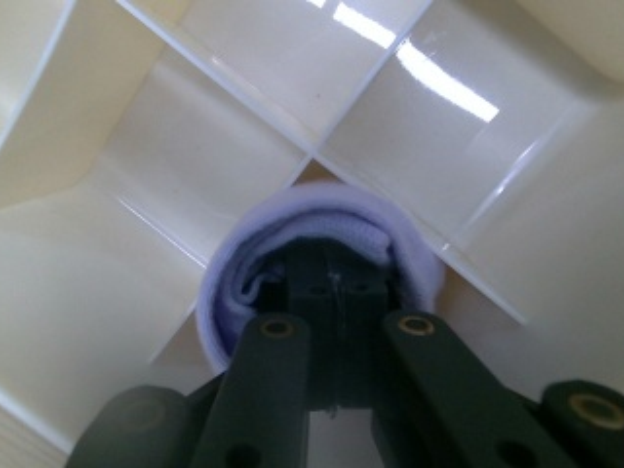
Input: How far does pixel (484, 94) lie from the point of view of this shot, in mm?
Output: ~126 mm
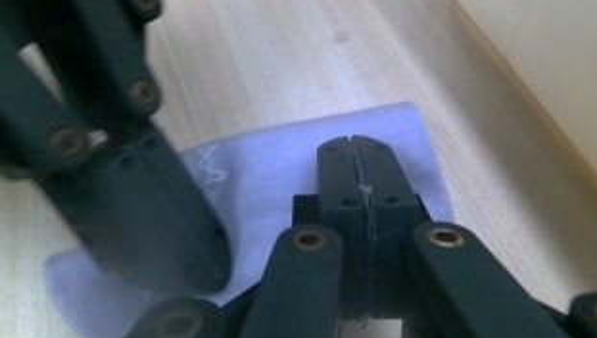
Input: How far does pixel (173, 208) lie from the point of view of this shot, in mm?
Output: ~87 mm
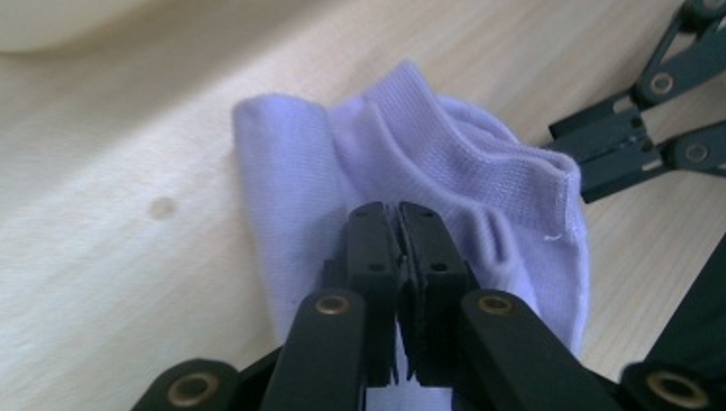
Input: How far does the sock @ (415, 183) lie from the point of view of this shot, in mm?
Output: ~101 mm
